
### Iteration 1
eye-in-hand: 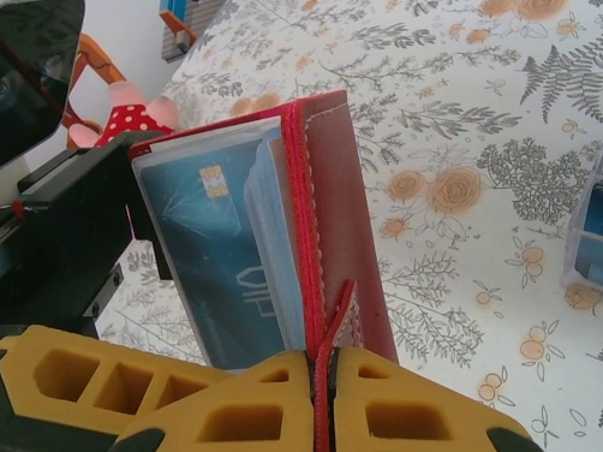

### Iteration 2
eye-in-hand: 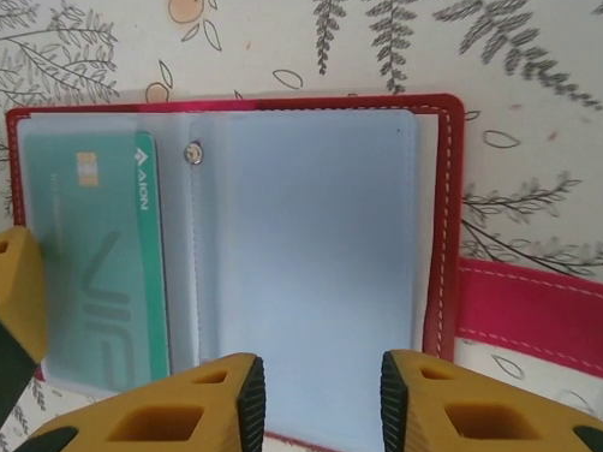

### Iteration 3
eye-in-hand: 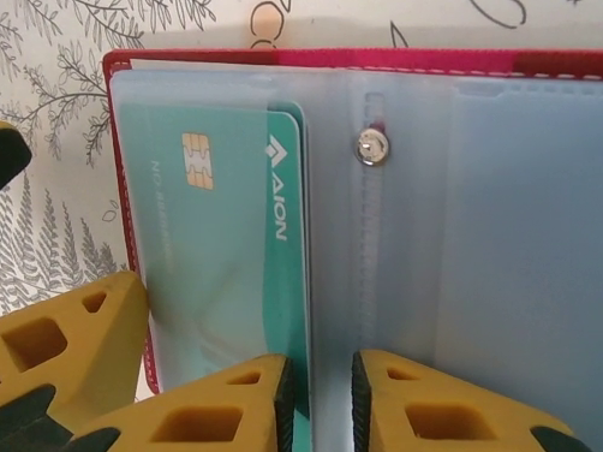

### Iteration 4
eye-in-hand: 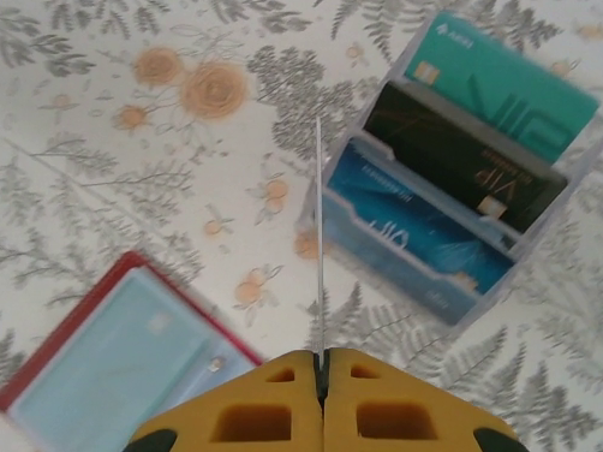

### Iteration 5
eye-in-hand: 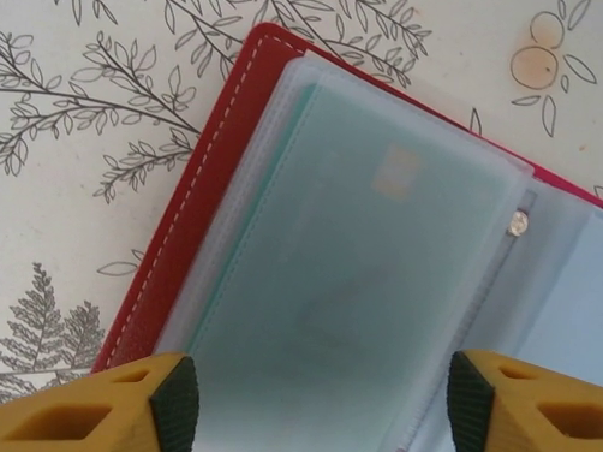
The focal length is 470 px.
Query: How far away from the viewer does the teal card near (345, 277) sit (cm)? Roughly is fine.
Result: 11
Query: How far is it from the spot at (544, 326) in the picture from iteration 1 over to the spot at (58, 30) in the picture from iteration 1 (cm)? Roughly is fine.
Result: 29
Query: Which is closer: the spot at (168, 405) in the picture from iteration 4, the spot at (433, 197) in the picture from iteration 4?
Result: spot at (433, 197) in the picture from iteration 4
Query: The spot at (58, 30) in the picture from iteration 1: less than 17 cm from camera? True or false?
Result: True
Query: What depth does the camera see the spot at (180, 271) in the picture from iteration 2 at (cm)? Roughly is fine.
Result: 15
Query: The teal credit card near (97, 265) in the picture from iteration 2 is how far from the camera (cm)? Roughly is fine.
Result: 16
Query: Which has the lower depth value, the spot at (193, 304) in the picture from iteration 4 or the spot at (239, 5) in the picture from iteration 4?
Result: spot at (193, 304) in the picture from iteration 4
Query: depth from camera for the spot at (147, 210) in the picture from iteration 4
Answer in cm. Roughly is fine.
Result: 28
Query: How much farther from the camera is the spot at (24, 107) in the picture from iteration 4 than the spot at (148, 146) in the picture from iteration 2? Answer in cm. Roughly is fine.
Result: 16
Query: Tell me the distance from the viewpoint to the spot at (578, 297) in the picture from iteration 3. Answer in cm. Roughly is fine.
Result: 7
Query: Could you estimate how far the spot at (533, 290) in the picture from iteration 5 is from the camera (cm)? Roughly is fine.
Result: 12
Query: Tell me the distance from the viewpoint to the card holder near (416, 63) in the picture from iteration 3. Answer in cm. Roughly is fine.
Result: 7
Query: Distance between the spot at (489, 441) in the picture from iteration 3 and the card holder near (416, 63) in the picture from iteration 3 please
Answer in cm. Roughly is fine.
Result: 6
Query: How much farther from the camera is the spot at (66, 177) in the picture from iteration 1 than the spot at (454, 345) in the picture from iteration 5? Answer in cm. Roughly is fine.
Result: 3
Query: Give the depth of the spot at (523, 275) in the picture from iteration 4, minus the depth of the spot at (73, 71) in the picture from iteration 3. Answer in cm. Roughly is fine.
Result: 11
